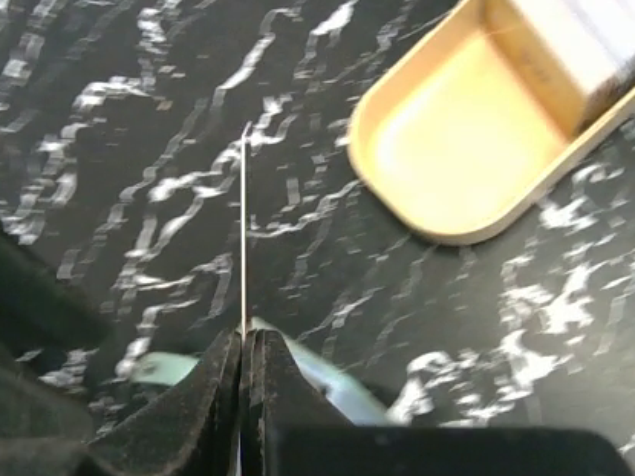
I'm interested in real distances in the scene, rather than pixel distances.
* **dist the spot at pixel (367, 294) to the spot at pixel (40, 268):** 0.193 m
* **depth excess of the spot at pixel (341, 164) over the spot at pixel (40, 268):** 0.156 m
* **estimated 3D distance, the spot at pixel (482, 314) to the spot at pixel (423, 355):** 0.040 m
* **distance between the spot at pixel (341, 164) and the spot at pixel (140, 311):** 0.169 m
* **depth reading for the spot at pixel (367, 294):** 0.361 m
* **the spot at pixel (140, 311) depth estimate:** 0.406 m
